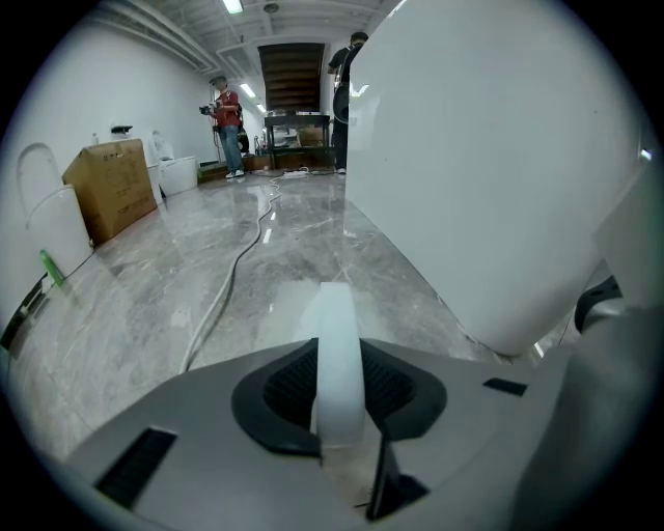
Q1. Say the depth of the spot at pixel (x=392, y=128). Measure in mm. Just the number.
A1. 259

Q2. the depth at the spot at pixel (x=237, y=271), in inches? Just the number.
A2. 9.8

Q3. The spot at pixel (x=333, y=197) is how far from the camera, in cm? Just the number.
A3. 65.5

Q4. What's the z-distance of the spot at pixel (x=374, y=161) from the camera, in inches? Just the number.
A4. 14.4

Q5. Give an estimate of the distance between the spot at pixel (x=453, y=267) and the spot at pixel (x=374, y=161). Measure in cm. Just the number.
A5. 33.4

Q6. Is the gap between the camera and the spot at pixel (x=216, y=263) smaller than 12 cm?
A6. no

